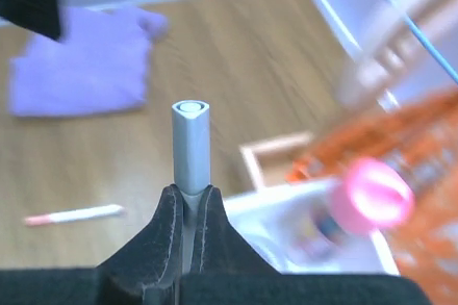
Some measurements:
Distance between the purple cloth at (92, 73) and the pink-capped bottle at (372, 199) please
Approx. 46.9 centimetres
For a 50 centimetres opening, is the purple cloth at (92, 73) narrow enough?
Yes
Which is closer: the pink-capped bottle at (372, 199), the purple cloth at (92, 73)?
The pink-capped bottle
